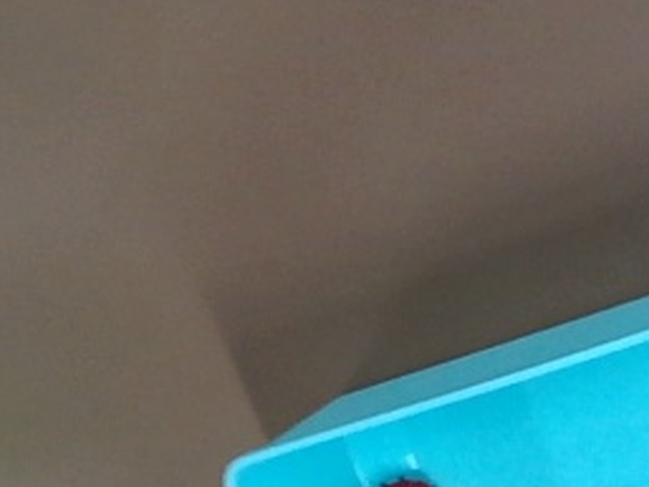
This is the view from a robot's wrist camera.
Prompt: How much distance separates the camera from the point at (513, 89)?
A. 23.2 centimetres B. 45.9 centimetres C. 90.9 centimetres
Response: B

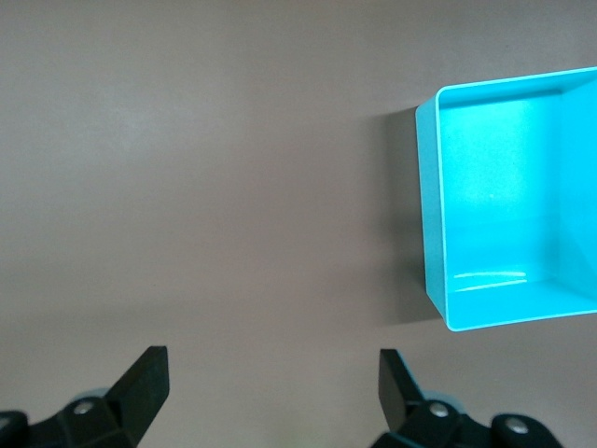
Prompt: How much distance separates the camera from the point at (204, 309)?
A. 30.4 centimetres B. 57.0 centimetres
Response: B

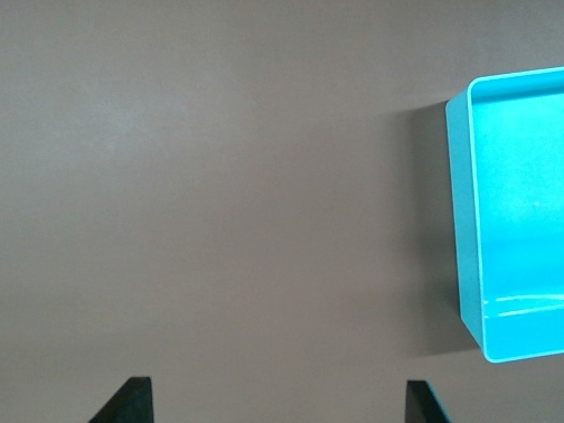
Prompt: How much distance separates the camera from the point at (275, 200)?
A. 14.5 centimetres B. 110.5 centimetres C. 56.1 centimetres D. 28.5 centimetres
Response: C

